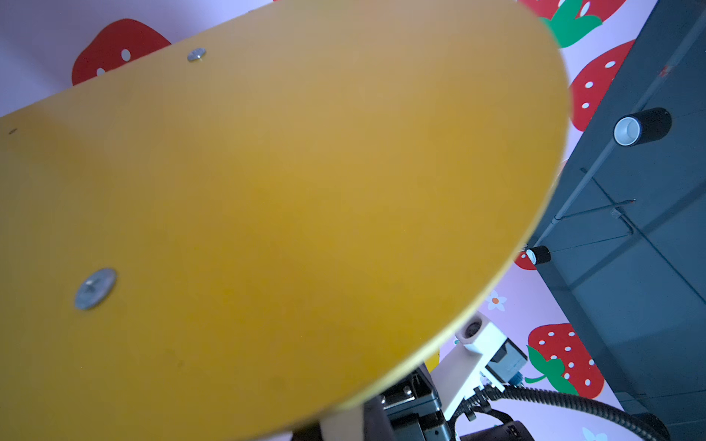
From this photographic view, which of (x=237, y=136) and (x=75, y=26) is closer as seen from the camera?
(x=237, y=136)

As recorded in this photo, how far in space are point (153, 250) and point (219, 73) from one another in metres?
0.09

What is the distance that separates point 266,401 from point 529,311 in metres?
0.92

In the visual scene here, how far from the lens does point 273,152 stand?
0.07 m

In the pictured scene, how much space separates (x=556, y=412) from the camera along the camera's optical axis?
61.1 centimetres

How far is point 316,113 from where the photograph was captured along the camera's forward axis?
0.254 ft

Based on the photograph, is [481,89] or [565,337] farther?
[565,337]

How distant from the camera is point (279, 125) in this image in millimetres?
80

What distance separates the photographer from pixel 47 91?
33.4 centimetres

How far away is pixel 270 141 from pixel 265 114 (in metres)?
0.01

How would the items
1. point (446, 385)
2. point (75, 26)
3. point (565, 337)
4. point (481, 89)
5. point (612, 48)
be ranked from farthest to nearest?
point (565, 337)
point (612, 48)
point (75, 26)
point (446, 385)
point (481, 89)

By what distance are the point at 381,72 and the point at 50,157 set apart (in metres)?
0.15

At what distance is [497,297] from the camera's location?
31.04 inches

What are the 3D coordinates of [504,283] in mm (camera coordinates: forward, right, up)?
(806, 483, -191)

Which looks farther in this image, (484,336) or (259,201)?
(484,336)

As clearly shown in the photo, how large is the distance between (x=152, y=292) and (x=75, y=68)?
46.3 cm

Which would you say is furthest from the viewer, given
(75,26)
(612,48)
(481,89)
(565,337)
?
(565,337)

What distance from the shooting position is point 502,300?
0.78 meters

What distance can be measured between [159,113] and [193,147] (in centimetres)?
4.1

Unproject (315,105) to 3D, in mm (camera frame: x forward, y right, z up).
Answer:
(80, -12, 34)

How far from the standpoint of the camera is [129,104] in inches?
4.79

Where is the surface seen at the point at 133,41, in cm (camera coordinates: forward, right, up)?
(31.5, -28.1, 21.4)

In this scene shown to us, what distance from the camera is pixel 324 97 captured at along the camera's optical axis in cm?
8.1
